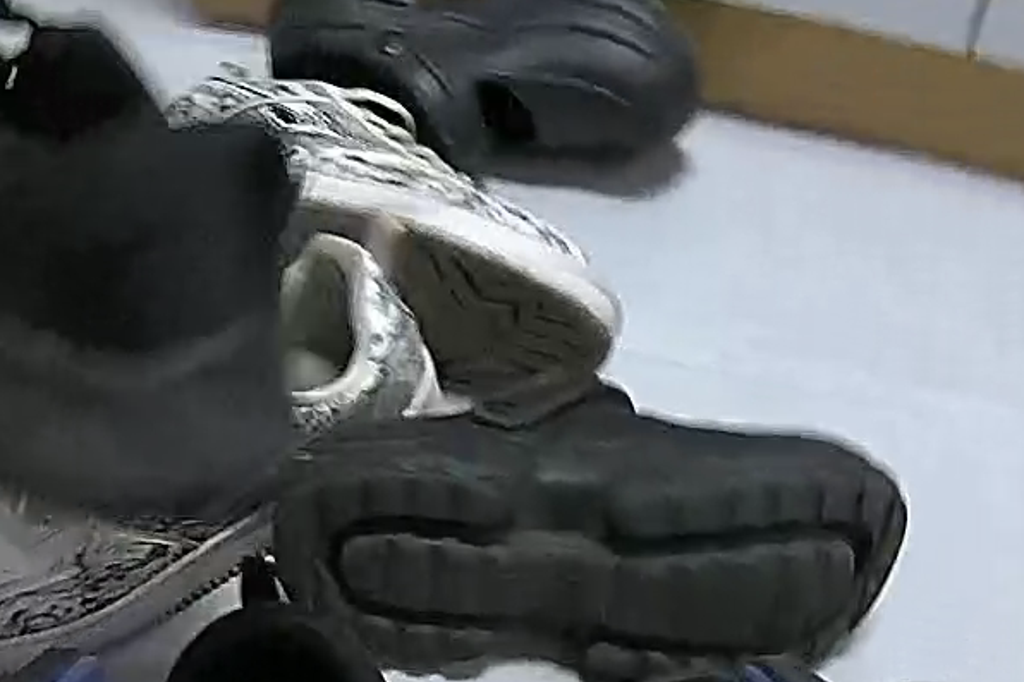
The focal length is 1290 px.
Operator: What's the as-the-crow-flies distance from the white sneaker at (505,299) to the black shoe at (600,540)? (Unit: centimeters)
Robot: Roughly 13.1 centimeters.
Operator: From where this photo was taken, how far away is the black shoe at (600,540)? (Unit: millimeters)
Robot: 508 millimeters.
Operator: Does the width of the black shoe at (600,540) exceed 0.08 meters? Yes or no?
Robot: Yes
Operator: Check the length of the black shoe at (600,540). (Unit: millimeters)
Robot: close to 256 millimeters
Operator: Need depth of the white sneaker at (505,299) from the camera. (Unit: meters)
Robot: I'd say 0.585 meters.
